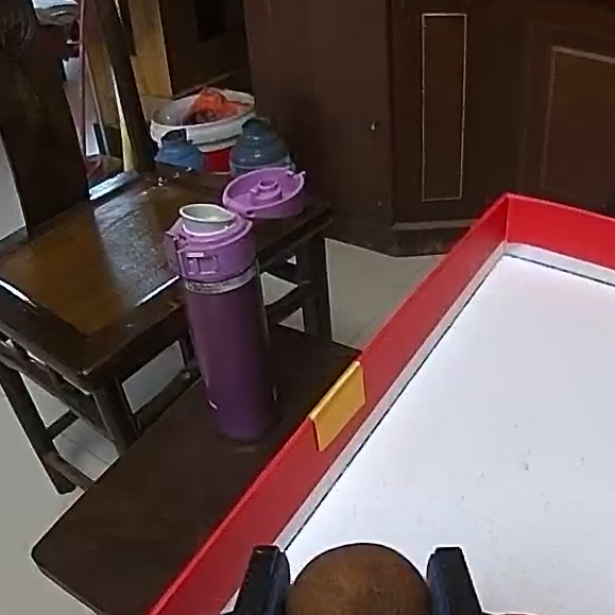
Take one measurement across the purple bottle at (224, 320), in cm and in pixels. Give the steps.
Real size: about 6.0 cm
Edge pixels: (190, 326), (264, 314)
Size in pixels = sqrt((264 - 190)^2 + (326 - 314)^2) = 75 px
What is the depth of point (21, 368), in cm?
84.7
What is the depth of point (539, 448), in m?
0.194
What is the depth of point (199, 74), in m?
1.860
